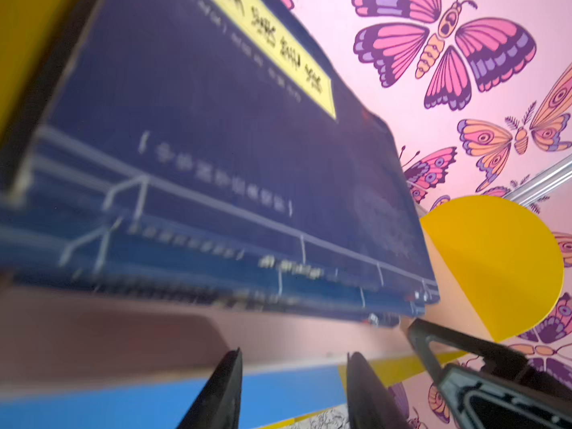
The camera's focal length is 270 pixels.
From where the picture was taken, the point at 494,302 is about 36 cm away.
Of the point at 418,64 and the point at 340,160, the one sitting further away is the point at 418,64.
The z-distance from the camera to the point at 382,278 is 12 cm.
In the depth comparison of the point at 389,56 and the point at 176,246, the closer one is the point at 176,246.
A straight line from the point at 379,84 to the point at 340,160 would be 33 cm long.
